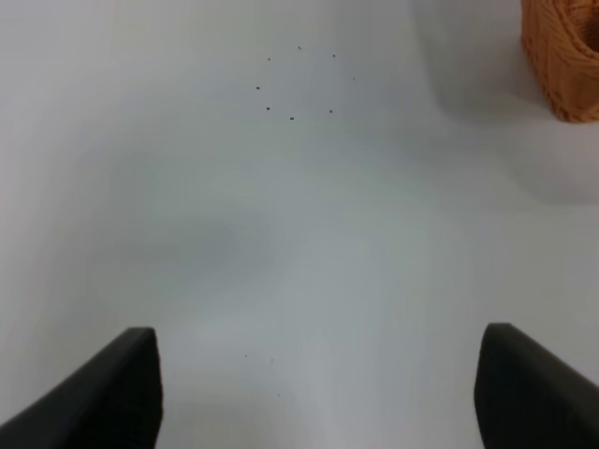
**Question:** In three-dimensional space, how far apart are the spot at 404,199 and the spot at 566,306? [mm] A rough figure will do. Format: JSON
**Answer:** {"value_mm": 133}

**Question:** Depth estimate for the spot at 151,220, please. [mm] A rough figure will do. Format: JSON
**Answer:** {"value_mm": 416}

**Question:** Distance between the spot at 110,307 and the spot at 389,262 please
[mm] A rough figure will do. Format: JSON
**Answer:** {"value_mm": 193}

